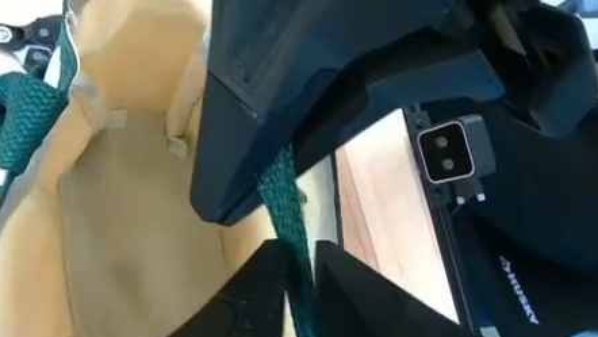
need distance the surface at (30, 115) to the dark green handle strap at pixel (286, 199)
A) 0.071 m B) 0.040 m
A

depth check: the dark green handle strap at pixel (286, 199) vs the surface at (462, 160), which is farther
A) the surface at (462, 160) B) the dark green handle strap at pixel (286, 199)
A

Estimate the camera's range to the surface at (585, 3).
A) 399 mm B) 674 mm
B

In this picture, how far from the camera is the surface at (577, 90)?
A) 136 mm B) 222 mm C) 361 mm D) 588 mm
A

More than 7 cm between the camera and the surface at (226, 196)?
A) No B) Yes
B

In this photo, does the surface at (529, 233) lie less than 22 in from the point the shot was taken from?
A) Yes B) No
B

